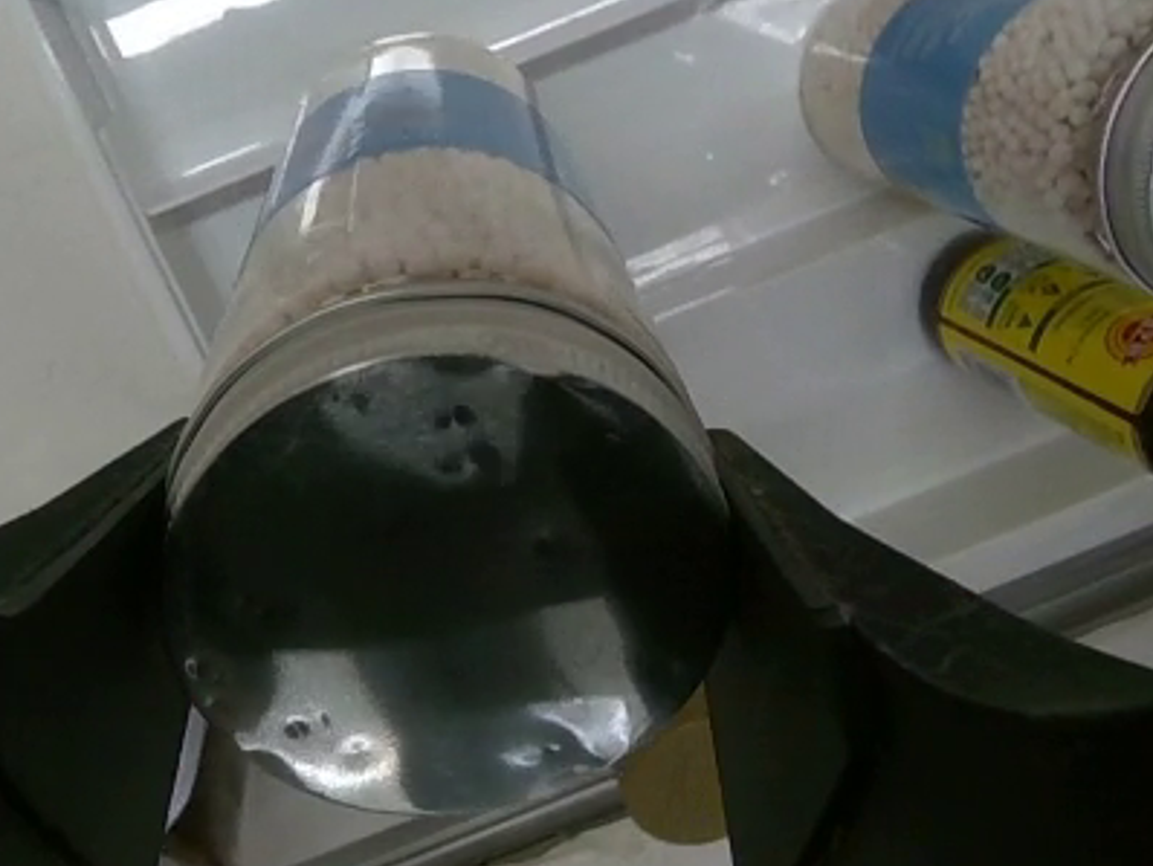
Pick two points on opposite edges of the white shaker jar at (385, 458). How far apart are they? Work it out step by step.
Real size ≈ 5.7 cm
Edge pixels: (168, 565), (650, 329)
Apparent size = √((650 - 168)² + (565 - 329)²) = 537 px
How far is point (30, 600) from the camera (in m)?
0.09
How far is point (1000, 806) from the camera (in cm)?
5.6
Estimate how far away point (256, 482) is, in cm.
10.8
